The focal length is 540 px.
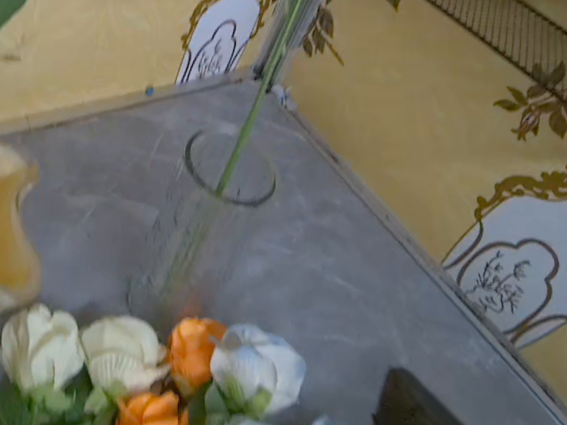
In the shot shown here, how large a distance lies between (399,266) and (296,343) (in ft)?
0.626

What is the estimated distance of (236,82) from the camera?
84.4 centimetres

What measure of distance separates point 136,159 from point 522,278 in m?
0.472

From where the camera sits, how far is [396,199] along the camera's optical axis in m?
0.834

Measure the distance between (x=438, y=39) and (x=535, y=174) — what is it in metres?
0.179

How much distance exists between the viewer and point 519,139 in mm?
701

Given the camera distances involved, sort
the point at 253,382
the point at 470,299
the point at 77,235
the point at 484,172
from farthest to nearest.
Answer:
the point at 470,299, the point at 484,172, the point at 77,235, the point at 253,382

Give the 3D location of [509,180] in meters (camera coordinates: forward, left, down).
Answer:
(0.725, -0.252, -0.045)

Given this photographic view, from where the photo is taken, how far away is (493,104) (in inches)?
27.82

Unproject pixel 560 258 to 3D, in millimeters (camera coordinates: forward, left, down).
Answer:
(719, -291, 36)

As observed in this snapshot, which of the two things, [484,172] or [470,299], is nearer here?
[484,172]

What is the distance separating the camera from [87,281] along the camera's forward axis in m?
0.522

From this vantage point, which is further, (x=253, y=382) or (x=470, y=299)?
(x=470, y=299)

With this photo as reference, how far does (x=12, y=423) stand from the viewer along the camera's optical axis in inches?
15.82

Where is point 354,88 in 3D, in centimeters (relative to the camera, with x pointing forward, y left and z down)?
(82.3, -9.8, -17.3)

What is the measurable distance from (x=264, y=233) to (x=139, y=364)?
0.803ft

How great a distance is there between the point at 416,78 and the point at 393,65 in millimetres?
35

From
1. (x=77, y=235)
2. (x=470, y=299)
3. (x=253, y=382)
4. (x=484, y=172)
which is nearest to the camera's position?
(x=253, y=382)

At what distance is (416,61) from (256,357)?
1.496ft

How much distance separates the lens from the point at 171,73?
0.759 metres

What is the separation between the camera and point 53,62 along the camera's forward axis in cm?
58.8

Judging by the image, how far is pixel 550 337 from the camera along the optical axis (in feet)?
2.479
